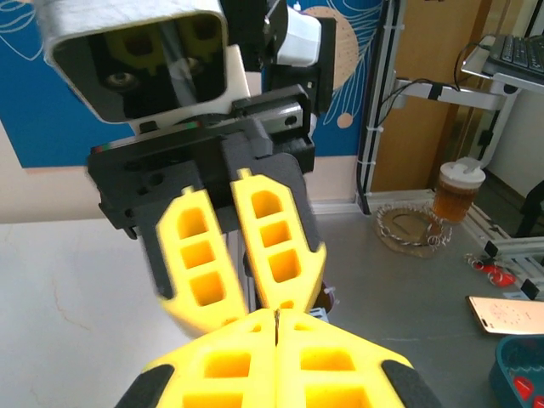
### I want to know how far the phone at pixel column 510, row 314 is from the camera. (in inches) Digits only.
21.9

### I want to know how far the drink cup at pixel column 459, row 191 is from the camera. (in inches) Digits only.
28.9

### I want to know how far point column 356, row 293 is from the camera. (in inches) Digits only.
24.1

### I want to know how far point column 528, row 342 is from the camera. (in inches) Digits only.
17.9

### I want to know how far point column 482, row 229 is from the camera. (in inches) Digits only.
30.2

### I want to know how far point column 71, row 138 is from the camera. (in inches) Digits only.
28.2

